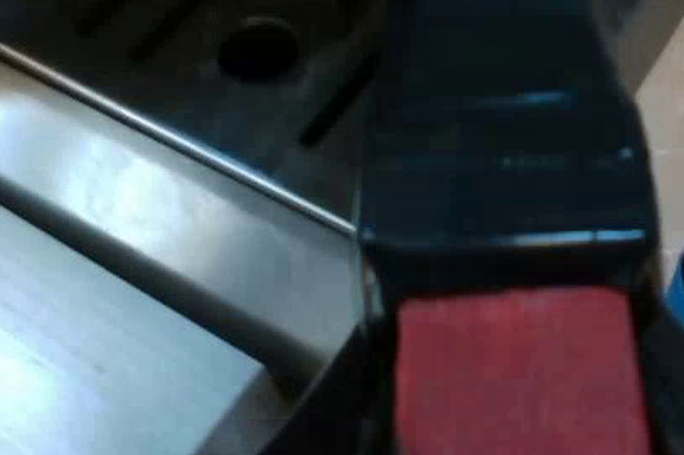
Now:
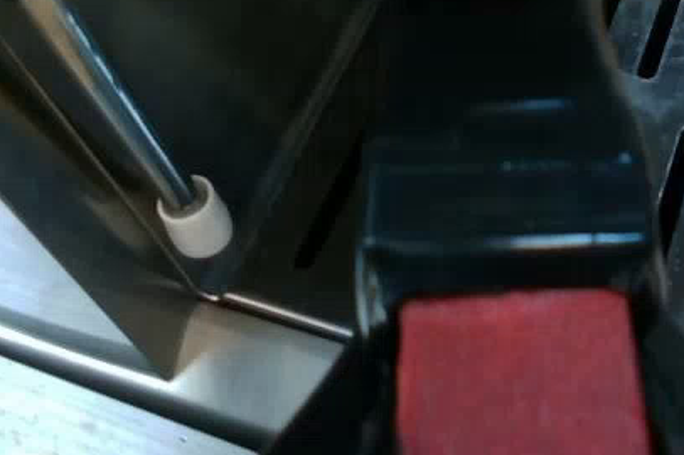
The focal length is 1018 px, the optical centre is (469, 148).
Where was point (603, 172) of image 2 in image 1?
on the gripper
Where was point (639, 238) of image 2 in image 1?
on the gripper
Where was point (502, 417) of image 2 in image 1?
moved
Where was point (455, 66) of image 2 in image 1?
moved
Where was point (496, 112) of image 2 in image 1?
moved
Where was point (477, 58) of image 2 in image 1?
moved
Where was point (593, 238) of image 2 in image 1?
moved
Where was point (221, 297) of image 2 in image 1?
out of view
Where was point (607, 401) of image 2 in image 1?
on the gripper
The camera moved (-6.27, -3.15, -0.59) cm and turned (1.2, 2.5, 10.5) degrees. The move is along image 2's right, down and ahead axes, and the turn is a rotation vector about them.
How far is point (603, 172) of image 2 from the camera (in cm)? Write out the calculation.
In image 1: it moves with the camera, so can't triangulate
Depth ≈ 8.6 cm
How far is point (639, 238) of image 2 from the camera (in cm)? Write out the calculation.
In image 1: it moves with the camera, so can't triangulate
Depth ≈ 8.3 cm
